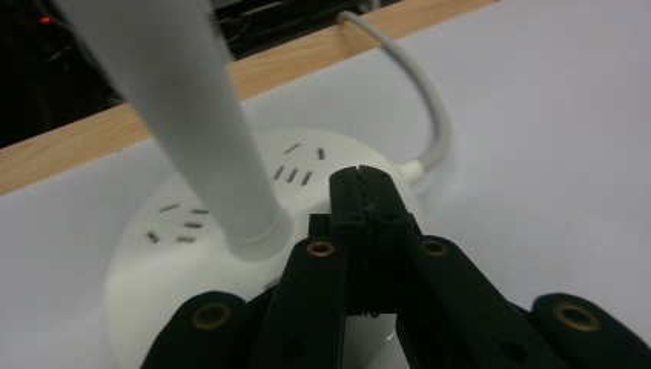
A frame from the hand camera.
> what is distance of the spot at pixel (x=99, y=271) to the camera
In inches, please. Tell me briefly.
The estimated depth of the spot at pixel (x=99, y=271) from the camera is 6.3 in.
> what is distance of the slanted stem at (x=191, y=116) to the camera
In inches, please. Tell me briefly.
The estimated depth of the slanted stem at (x=191, y=116) from the camera is 2.8 in.
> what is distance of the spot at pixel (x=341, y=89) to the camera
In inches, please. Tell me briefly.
The estimated depth of the spot at pixel (x=341, y=89) from the camera is 8.8 in.
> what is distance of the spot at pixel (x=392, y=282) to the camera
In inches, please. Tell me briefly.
The estimated depth of the spot at pixel (x=392, y=282) from the camera is 3.0 in.
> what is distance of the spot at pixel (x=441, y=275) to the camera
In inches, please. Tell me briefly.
The estimated depth of the spot at pixel (x=441, y=275) from the camera is 2.4 in.
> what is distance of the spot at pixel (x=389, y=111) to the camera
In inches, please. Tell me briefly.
The estimated depth of the spot at pixel (x=389, y=111) from the camera is 7.9 in.
